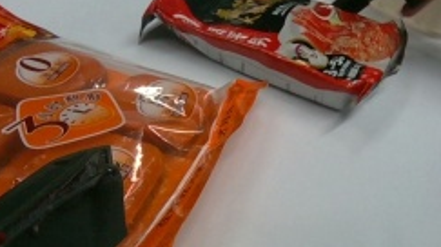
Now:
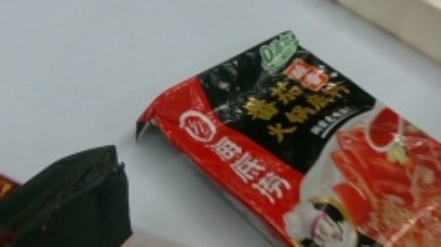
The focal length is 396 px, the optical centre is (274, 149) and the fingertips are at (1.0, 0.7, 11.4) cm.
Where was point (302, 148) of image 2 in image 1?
[269, 22]
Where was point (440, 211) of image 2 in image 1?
[375, 38]
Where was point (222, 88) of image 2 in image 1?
[196, 1]
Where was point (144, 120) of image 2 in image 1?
[148, 13]
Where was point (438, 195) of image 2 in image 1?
[372, 30]
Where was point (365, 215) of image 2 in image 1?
[328, 46]
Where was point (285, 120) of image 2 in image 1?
[250, 14]
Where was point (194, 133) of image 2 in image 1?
[187, 24]
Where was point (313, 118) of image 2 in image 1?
[270, 8]
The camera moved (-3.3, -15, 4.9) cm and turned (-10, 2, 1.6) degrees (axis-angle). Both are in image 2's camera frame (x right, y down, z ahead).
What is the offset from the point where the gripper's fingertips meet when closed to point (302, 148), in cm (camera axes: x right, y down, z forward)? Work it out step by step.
In image 1: (269, 22)
Lens distortion: small
Without the rotation = (269, 22) rotated by (10, -2, -1.6) degrees = (249, -59)
Parallax in y = -59 − 148 = -207 px
Pixels from centre = -59 − 149 = -208 px
Depth = (focal length × move down − pixels from centre × move ahead) / parallax = (396 × (-15) − (-208) × 4.9) / (-207) = (-5940 − (-1019.2)) / (-207) = -4920.8 / (-207) = 23.8 cm
Right of the camera = (x − centre x) × depth / focal length = (302 − 274) × 23.8 / 396 = 1.7 cm
Down from the camera = (y − centre y) × depth / focal length = (148 − 149) × 23.8 / 396 = -0.1 cm
From the fingertips = (right, down, depth) − fingertips = (1.7, -0.1, 23.8) − (1.0, 0.7, 11.4) = (0.7, -0.8, 12.4) cm
Between the fingers? no
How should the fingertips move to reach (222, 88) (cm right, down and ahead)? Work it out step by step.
In image 1: (196, 1)
Lens distortion: small
Without the rotation = (196, 1) rotated by (10, -2, -1.6) degrees = (169, -83)
Parallax in y = -83 − 88 = -171 px
Pixels from centre = -83 − 149 = -232 px
Depth = (focal length × move down − pixels from centre × move ahead) / parallax = (396 × (-15) − (-232) × 4.9) / (-171) = (-5940 − (-1136.8)) / (-171) = -4803.2 / (-171) = 28.1 cm
Right of the camera = (x − centre x) × depth / focal length = (222 − 274) × 28.1 / 396 = -3.7 cm
Down from the camera = (y − centre y) × depth / focal length = (88 − 149) × 28.1 / 396 = -4.3 cm
From the fingertips = (right, down, depth) − fingertips = (-3.7, -4.3, 28.1) − (1.0, 0.7, 11.4) = (-4.7, -5.0, 16.7) cm
Between the fingers? no
